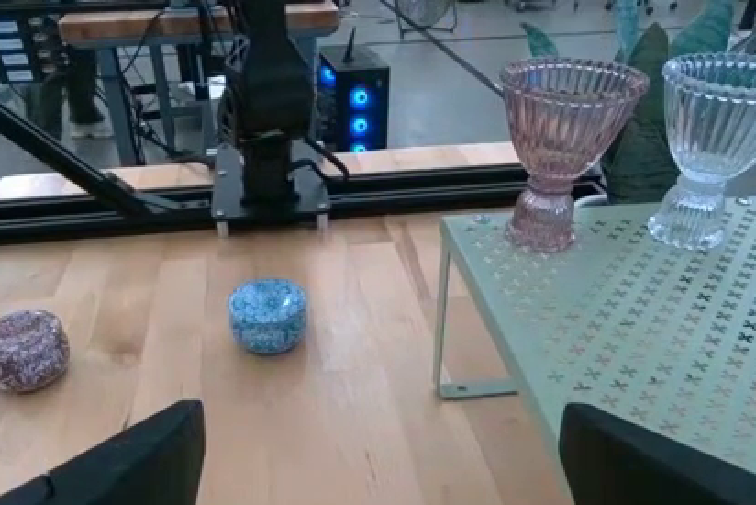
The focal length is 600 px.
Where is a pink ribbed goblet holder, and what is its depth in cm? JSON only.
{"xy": [569, 98], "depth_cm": 27.0}
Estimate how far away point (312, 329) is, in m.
0.499
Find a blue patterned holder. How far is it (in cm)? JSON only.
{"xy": [268, 302], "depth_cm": 46.4}
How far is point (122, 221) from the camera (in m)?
0.625
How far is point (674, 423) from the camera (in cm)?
22.4
